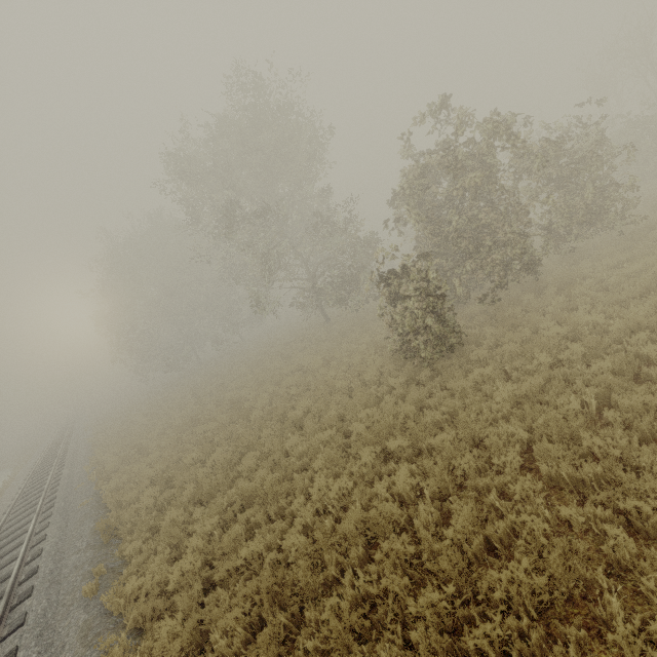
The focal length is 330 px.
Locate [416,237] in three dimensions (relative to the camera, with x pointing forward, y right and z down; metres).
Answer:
(15.42, 4.12, -4.27)

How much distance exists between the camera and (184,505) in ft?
30.7

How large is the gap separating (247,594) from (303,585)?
3.72 ft

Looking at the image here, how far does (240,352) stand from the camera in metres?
34.4

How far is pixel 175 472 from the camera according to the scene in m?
12.4

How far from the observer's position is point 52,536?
11.0 metres

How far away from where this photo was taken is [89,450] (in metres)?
22.8

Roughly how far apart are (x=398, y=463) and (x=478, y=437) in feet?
5.97

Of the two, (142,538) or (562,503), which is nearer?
(562,503)

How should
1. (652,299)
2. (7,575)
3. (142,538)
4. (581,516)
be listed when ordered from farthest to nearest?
(7,575) → (142,538) → (652,299) → (581,516)

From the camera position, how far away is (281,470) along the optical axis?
891 centimetres

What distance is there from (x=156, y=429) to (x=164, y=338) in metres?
24.7

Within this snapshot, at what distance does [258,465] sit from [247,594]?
478 cm

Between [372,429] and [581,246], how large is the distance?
14.4 metres

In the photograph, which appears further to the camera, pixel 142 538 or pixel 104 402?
pixel 104 402

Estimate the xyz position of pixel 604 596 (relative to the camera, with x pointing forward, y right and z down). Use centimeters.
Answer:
(356, 299, 291)

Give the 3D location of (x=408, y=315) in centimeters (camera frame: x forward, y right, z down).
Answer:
(1008, 244, -39)

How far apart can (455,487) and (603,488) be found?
6.94 feet

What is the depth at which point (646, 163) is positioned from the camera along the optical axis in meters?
21.0

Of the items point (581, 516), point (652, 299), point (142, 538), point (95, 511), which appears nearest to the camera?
point (581, 516)

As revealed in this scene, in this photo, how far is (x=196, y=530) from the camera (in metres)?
8.24

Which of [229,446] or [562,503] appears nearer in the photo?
[562,503]

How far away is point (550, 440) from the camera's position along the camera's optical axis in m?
5.96
